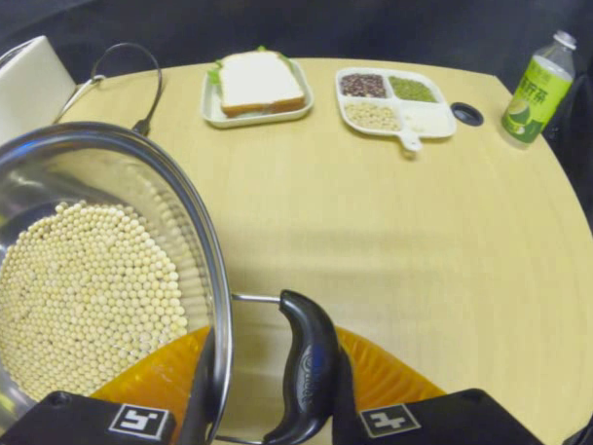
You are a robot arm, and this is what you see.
What depth would a depth sensor at the camera report for the surface at (343, 7)?
1) 7.4 centimetres 2) 25.2 centimetres 3) 13.6 centimetres 4) 46.5 centimetres
4
What is the distance between the camera and the divided dish near (395, 104)?
1) 150.1 centimetres 2) 19.9 centimetres 3) 39.0 centimetres 4) 76.5 centimetres
3
distance camera the surface at (424, 174)
1) 34.7 centimetres 2) 122.1 centimetres 3) 65.1 centimetres
1
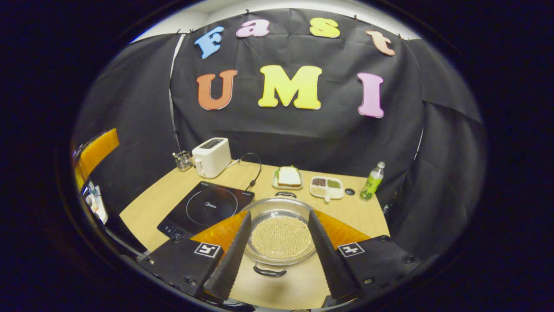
What depth would a depth sensor at the camera report for the green bottle near (372, 181)?
1) 47.8 centimetres 2) 84.3 centimetres
1
What is the distance between the camera and the shallow steel pot near (281, 236)?
1) 38.5 centimetres 2) 118.2 centimetres 3) 67.4 centimetres
1
distance camera the wooden table near (355, 214)
1) 46.4 centimetres 2) 66.9 centimetres
1
